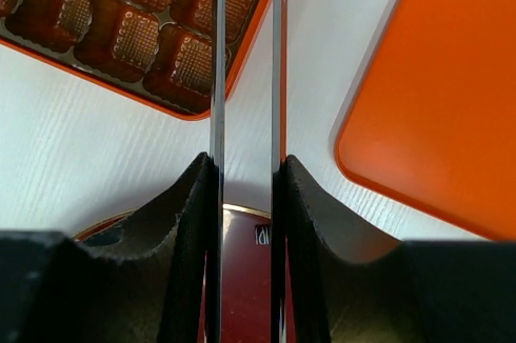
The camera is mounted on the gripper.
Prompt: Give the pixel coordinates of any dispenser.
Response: I'd need a view that shows the dispenser, and this one doesn't.

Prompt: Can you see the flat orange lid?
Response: Yes.

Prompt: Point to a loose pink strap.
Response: I don't see a loose pink strap.

